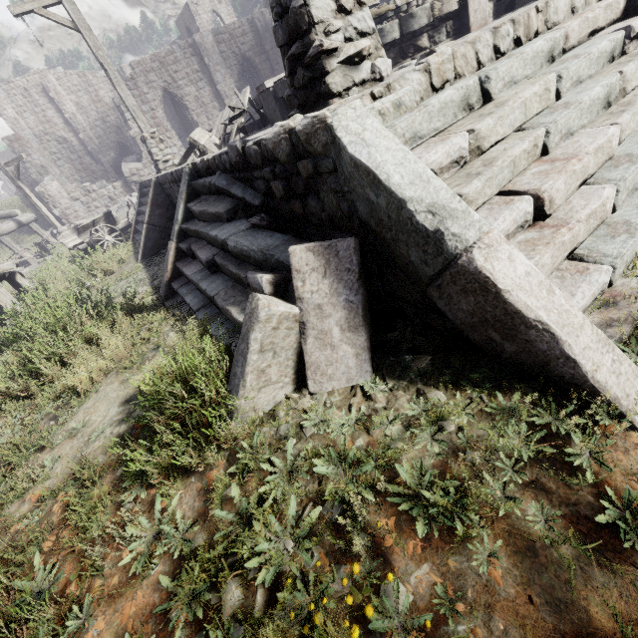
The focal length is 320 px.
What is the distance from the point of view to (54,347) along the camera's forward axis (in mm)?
4605

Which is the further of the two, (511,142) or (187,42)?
(187,42)

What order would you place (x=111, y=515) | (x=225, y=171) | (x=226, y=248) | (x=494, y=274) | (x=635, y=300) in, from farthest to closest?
(x=225, y=171) > (x=226, y=248) > (x=111, y=515) > (x=635, y=300) > (x=494, y=274)

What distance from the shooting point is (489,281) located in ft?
5.75

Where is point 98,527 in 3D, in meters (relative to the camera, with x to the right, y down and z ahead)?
(-1.53, 1.45, 2.22)

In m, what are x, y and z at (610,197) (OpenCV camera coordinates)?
(2.03, -0.84, 2.22)

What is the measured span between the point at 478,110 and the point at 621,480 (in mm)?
2661

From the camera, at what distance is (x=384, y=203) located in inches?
79.7

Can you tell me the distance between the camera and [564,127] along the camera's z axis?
2447 millimetres

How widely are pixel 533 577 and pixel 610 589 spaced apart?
0.25 metres

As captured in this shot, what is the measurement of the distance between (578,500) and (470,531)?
52 centimetres

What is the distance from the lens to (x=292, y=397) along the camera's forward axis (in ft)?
8.23

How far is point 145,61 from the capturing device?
70.2 feet

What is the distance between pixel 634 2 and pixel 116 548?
6390 mm

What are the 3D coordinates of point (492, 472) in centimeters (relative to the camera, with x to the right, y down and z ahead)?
(89, 78, 163)

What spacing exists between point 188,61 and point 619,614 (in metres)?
30.7

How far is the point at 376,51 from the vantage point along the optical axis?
279 centimetres

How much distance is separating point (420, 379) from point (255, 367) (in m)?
1.17

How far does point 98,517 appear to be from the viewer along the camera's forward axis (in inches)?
87.7

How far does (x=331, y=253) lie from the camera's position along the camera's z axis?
2.29 m

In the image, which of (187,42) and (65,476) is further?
(187,42)

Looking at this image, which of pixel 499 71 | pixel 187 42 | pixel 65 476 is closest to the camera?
pixel 499 71

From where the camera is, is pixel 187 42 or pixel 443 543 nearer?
pixel 443 543
